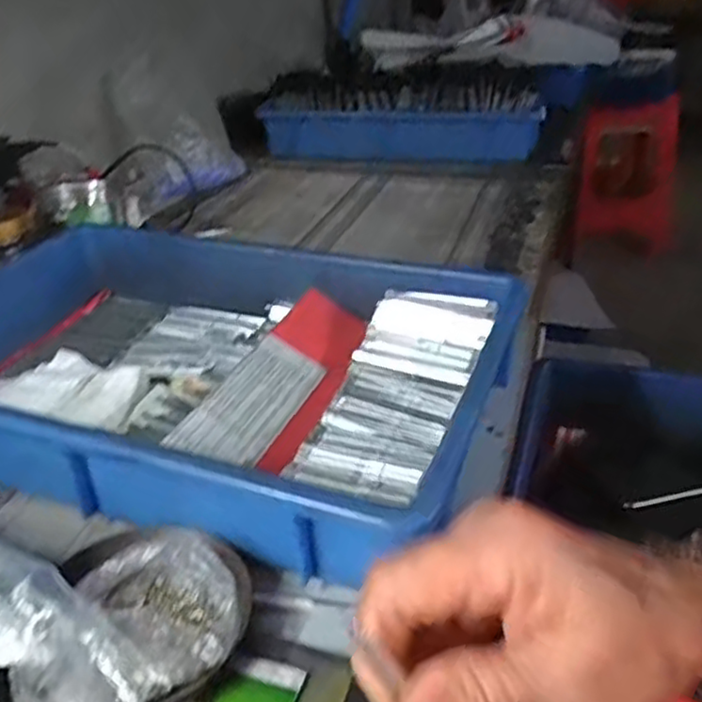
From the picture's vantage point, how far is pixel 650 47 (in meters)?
1.807

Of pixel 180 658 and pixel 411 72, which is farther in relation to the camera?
pixel 411 72

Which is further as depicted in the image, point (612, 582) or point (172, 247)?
point (172, 247)

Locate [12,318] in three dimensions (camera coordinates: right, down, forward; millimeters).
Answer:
(-283, -27, 602)

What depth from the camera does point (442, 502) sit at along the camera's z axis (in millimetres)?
356

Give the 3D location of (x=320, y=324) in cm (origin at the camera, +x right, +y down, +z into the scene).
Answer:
(-2.6, -2.3, 61.7)

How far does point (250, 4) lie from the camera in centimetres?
154.1

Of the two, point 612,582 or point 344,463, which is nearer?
point 612,582

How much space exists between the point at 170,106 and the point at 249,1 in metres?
0.618

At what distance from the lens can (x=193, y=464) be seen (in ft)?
1.238

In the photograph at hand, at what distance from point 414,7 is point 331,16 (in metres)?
0.516

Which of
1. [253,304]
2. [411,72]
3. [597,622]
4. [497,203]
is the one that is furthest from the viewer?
[411,72]

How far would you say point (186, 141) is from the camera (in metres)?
1.024

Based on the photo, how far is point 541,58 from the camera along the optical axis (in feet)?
4.940

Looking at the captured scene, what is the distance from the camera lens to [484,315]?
55.5 cm

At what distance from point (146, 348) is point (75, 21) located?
549 millimetres

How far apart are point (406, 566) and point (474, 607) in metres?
0.023

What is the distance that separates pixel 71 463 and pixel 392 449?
0.638ft

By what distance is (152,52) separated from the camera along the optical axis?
3.359 ft

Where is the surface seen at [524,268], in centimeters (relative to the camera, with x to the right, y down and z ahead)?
(18.6, -8.8, 77.3)

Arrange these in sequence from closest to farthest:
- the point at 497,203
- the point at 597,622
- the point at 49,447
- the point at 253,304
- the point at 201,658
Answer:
the point at 597,622
the point at 201,658
the point at 49,447
the point at 253,304
the point at 497,203

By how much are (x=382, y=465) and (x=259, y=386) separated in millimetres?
114

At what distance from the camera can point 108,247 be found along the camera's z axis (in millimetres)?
698
